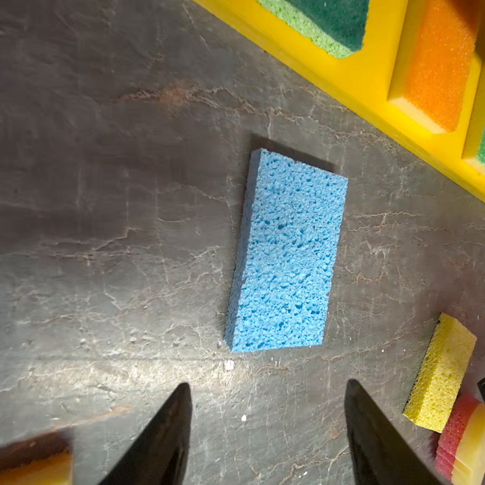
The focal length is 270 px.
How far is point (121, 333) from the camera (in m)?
0.151
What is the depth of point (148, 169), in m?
0.148
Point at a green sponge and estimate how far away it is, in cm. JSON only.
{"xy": [329, 21], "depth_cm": 15.8}
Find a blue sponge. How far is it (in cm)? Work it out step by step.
Pixel: (294, 199)
Endpoints: (271, 348), (300, 162)
Size in pixels = √((300 - 271)² + (348 - 162)²) = 188 px
Actual size ≈ 11.8 cm
Depth = focal length · actual size / size in pixels = 270 · 11.8 / 188 = 16.9 cm
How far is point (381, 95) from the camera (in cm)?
21.3
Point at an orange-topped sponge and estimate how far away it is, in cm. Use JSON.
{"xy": [431, 73], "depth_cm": 21.0}
